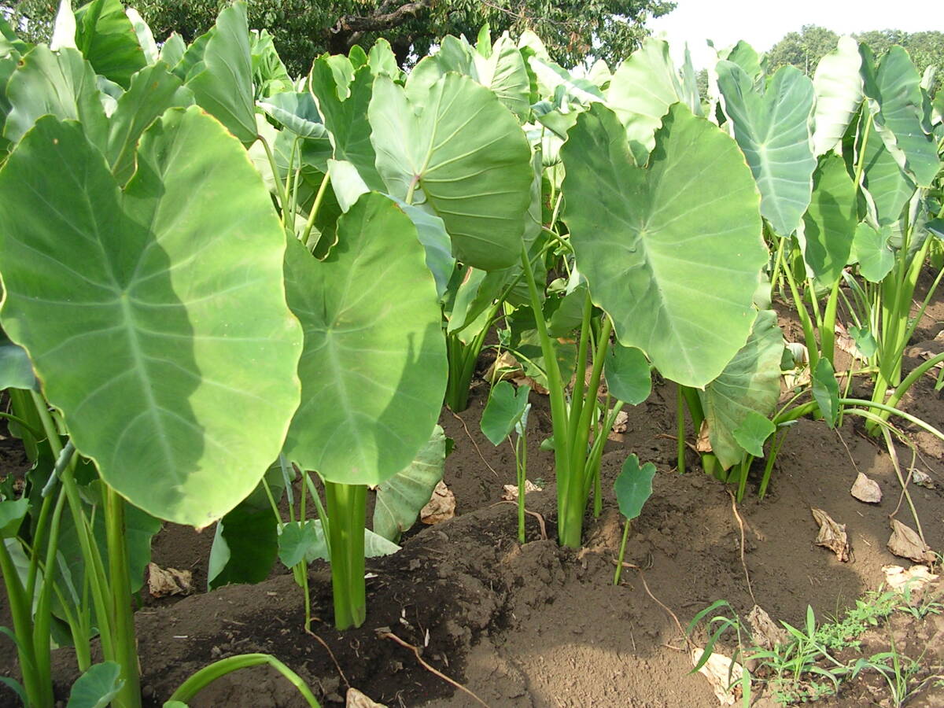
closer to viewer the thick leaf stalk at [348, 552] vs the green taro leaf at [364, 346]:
green taro leaf
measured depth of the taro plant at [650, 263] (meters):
2.03
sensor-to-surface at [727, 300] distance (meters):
1.96
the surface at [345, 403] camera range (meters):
1.65
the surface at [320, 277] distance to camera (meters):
1.65
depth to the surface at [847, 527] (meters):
2.69
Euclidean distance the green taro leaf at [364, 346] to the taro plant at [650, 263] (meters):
0.63
